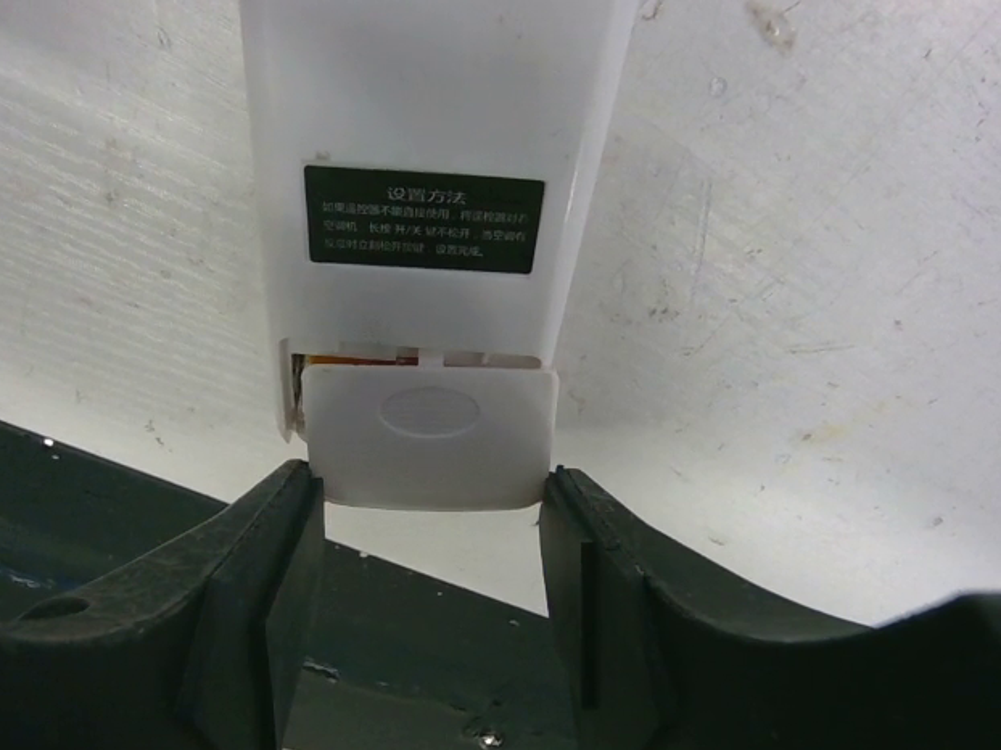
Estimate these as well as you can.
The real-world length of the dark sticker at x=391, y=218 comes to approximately 36 mm.
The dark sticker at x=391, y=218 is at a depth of 110 mm.
